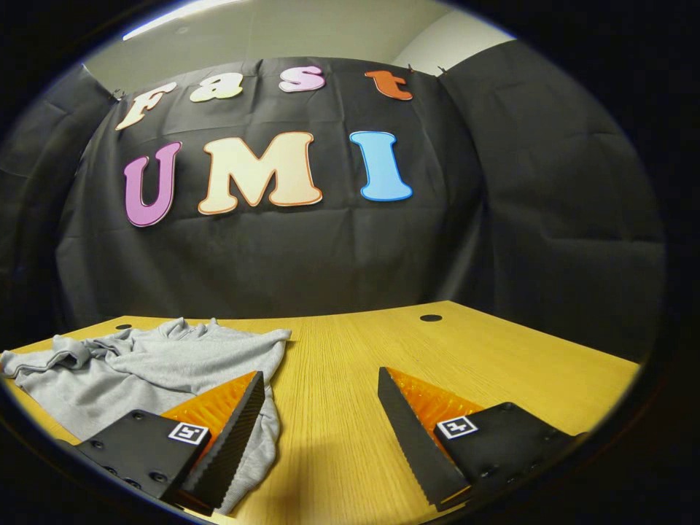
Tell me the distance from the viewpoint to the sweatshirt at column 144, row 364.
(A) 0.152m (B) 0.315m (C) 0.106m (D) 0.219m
(D) 0.219m
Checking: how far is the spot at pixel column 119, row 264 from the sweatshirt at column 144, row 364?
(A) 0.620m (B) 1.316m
(A) 0.620m
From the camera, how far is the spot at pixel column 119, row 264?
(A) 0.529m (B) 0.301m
(A) 0.529m
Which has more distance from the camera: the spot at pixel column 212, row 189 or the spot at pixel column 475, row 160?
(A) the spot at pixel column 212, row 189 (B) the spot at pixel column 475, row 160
(B) the spot at pixel column 475, row 160
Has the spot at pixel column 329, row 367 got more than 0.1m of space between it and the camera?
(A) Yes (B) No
(A) Yes
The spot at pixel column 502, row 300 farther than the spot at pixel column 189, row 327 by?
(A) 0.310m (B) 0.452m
(A) 0.310m
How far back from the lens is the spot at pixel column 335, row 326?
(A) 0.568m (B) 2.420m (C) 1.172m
(A) 0.568m
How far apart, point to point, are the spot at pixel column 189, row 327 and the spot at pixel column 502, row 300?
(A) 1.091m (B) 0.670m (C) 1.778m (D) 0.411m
(A) 1.091m
